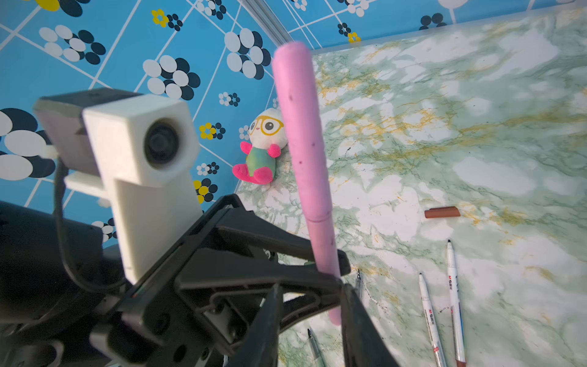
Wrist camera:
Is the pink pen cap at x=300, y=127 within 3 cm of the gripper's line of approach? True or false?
false

